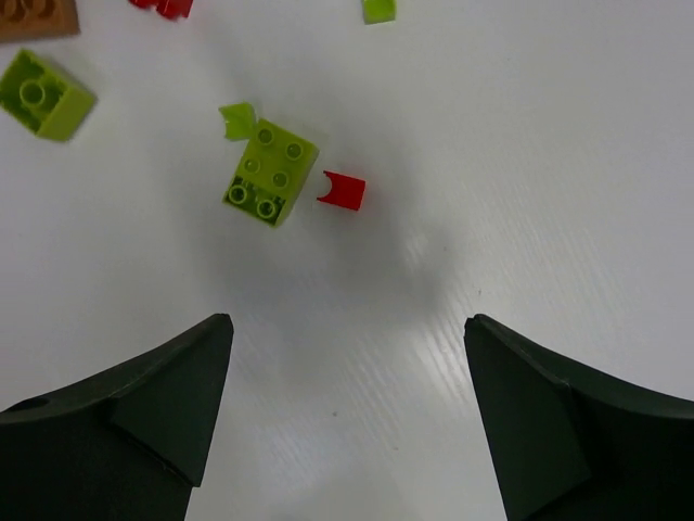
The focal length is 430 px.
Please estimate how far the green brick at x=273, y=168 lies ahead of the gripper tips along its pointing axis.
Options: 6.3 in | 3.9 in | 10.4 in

3.9 in

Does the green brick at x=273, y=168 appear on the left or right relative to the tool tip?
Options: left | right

left

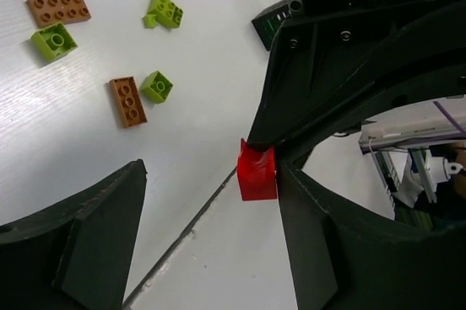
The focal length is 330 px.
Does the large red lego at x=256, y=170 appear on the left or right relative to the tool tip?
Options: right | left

right

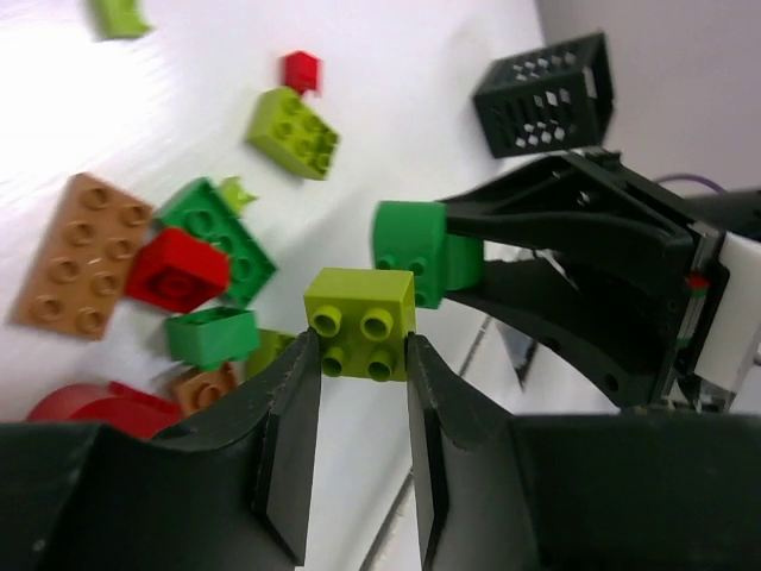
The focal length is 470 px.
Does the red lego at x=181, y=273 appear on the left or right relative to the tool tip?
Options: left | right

left

